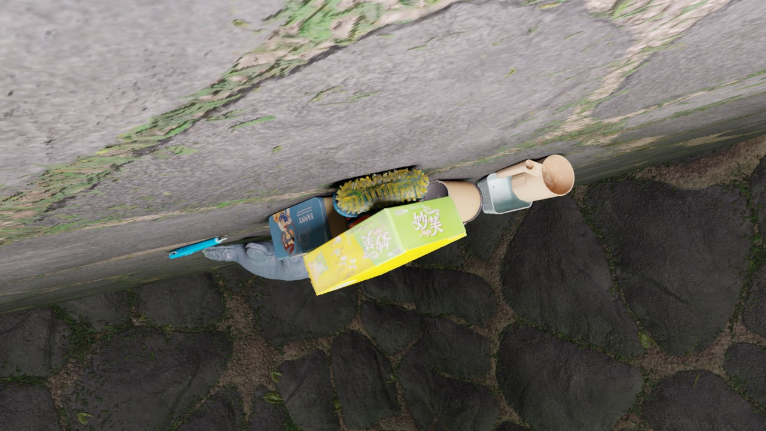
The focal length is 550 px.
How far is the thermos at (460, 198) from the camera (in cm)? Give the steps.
Edge pixels: (429, 183), (480, 211)
True size across the view: about 12.0 cm
Size in the image = sqrt((480 - 429)^2 + (211 - 183)^2) = 58 px
Depth = focal length * true size / size in the image = 550 * 12.0 / 58 = 113.8 cm
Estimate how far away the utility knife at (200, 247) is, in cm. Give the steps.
Edge pixels: (168, 256), (226, 238)
True size across the view: about 13.4 cm
Size in the image = sqrt((226 - 168)^2 + (256 - 238)^2) = 61 px
Depth = focal length * true size / size in the image = 550 * 13.4 / 61 = 120.8 cm
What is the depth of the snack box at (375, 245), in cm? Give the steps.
Edge pixels: (309, 276), (456, 209)
True size across the view: about 25.2 cm
Size in the image = sqrt((456 - 309)^2 + (276 - 209)^2) = 162 px
Depth = focal length * true size / size in the image = 550 * 25.2 / 162 = 85.6 cm
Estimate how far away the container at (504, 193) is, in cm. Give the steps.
Edge pixels: (482, 202), (532, 202)
True size across the view: about 11.4 cm
Size in the image = 532 - 482 = 50 px
Depth = focal length * true size / size in the image = 550 * 11.4 / 50 = 125.4 cm
